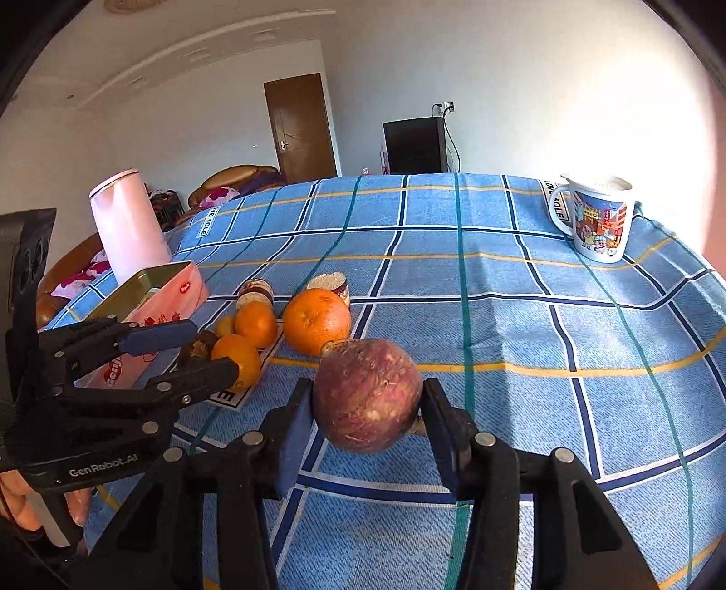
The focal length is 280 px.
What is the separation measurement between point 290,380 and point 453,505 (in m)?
0.127

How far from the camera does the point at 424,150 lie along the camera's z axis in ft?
4.876

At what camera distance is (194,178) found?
3257 mm

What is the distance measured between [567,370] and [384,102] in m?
2.688

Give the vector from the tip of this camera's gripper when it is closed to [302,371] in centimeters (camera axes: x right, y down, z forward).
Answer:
(-4.5, 0.3, 5.5)

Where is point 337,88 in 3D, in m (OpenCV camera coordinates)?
(-0.401, -3.097, 2.916)

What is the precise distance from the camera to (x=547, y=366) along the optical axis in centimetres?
15.2

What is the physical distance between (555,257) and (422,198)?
7.96 inches

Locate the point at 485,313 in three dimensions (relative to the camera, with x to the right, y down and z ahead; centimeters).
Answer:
(9.0, 0.1, 19.8)

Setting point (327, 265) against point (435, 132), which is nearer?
point (327, 265)

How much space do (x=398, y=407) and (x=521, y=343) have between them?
11.8 cm

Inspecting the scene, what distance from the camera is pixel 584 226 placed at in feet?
0.794

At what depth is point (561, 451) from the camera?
2.39 inches

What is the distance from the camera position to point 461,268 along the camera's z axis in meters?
0.260

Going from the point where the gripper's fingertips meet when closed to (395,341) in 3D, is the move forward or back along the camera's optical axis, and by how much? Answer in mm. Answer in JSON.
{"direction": "forward", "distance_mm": 64}

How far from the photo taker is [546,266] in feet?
0.819

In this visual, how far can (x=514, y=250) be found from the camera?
279mm

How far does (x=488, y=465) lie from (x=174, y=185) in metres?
4.709

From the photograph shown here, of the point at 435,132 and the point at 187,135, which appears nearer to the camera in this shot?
the point at 435,132

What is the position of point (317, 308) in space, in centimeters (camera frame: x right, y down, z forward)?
(-3.2, -0.3, 17.9)

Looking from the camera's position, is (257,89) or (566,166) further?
(257,89)

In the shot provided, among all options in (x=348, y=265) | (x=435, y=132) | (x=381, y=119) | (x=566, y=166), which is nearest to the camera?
(x=348, y=265)

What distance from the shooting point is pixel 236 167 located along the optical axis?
3278 millimetres

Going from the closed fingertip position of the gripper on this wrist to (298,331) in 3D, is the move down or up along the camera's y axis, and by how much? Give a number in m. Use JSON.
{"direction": "up", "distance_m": 0.024}

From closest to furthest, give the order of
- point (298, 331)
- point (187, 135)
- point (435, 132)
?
point (298, 331) < point (435, 132) < point (187, 135)

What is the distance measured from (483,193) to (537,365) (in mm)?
290

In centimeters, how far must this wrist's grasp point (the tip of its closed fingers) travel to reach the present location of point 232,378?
7.7
